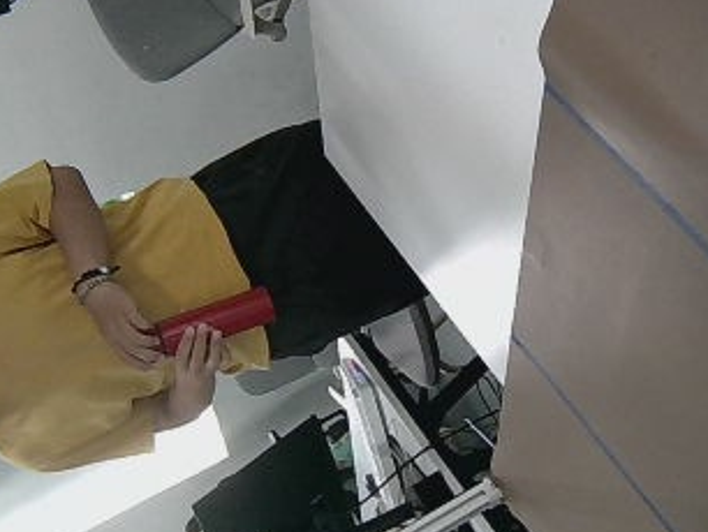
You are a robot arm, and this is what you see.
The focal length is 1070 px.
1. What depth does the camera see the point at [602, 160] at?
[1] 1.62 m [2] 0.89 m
2
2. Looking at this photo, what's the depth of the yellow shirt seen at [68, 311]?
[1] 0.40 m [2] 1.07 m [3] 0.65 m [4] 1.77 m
4
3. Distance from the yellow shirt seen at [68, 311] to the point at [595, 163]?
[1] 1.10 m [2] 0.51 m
1
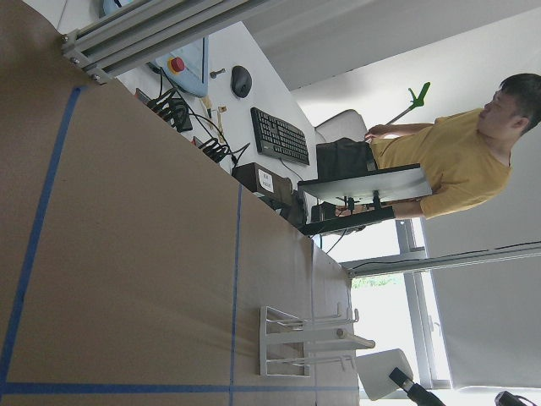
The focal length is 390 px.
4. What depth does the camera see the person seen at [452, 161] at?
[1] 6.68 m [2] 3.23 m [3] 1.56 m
3
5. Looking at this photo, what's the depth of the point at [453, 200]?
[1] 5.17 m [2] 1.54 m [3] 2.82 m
2
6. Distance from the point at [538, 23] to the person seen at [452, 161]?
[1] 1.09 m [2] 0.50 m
1
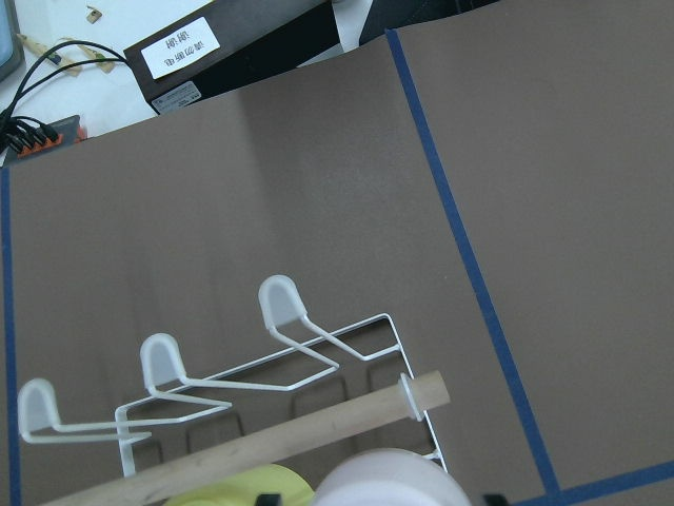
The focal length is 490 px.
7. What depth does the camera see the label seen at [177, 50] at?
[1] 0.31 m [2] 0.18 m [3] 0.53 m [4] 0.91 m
3
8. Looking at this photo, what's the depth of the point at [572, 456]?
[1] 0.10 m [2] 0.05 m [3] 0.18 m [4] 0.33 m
4
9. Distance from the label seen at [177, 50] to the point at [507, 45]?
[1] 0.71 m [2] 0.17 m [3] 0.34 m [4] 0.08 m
3
